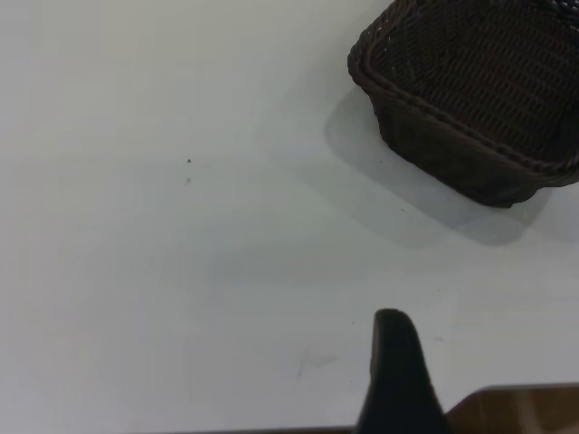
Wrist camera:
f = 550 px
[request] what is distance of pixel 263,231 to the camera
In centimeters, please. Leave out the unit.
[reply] 45.8
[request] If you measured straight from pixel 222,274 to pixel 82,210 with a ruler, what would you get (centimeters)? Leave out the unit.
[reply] 13.1
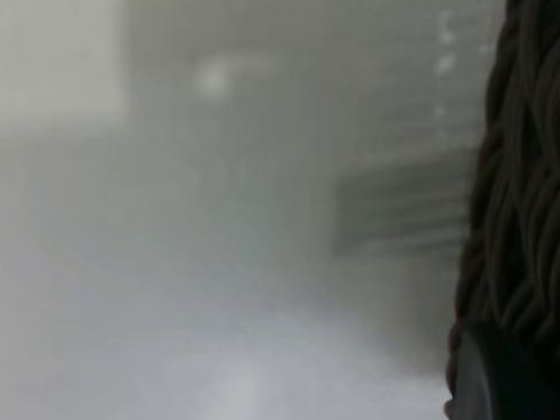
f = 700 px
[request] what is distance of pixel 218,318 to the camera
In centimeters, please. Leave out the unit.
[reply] 17.4
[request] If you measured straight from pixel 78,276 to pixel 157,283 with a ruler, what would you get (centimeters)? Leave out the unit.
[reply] 1.9
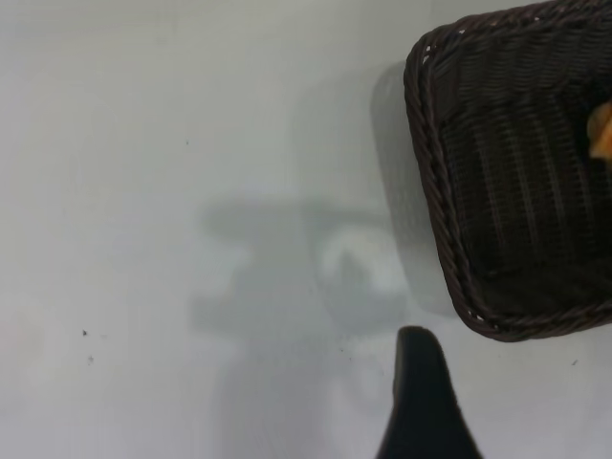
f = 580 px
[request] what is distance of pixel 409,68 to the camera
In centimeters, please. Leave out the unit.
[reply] 36.4
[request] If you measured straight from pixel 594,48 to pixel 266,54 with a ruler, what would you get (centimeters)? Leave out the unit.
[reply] 22.9
